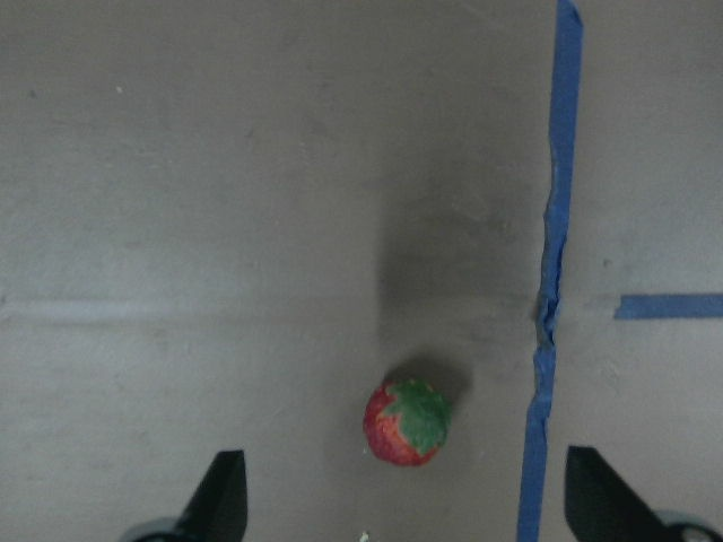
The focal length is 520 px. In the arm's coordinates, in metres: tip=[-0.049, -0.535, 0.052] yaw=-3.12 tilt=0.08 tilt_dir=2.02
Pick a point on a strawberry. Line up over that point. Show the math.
Strawberry: at (408, 417)
Going straight down, the gripper lands at: (395, 421)
Gap right in the image ≈ 0.005 m
Gap up in the image ≈ 0.002 m
Image right, in the arm's axes = (cos(yaw), sin(yaw)) = (cos(-3.12), sin(-3.12)) = (-1.000, -0.022)
Image up, in the arm's axes = (-sin(yaw), cos(yaw)) = (0.022, -1.000)
Move = gap right · image right + gap up · image up = 0.005 · (-1.000, -0.022) + 0.002 · (0.022, -1.000) = (-0.005, -0.002) m
Goal = tip + move = (-0.049, -0.535) + (-0.005, -0.002) = (-0.054, -0.537) m
Length of the move = √((-0.005)² + (-0.002)²) = 0.005 m
Lined up to begin with (within 0.02 m)? 0.005 < 0.02, so yes
